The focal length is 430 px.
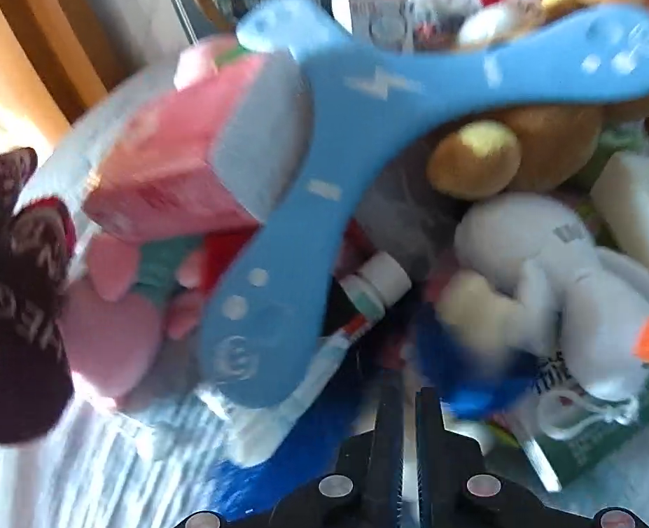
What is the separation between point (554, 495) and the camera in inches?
6.27

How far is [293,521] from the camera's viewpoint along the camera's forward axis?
0.066 m

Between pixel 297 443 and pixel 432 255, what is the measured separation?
109mm

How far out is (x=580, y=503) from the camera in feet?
0.503

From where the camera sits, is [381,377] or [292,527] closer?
[292,527]

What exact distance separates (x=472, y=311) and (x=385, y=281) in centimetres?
4.1

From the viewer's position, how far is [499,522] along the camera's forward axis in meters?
0.059

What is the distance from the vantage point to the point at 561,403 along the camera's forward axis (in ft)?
0.475

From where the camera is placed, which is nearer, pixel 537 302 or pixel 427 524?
pixel 427 524

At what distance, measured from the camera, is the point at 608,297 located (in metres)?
0.129

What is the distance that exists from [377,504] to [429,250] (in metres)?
0.150

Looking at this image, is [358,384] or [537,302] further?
[358,384]

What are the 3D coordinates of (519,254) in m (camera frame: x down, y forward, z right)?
(-0.004, 0.159, 0.077)

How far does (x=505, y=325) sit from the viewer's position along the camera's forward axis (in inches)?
5.92

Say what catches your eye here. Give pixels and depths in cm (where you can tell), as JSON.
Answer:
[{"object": "blue boomerang", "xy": [347, 146]}, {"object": "brown bear", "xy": [529, 139]}, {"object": "blue frill", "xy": [475, 383], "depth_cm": 15.5}, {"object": "white duck plush", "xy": [564, 286], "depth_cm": 14.5}]

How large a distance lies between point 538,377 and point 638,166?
140mm

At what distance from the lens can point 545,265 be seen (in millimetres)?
151

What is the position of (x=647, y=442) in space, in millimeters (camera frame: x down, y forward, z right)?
(91, 159, 159)
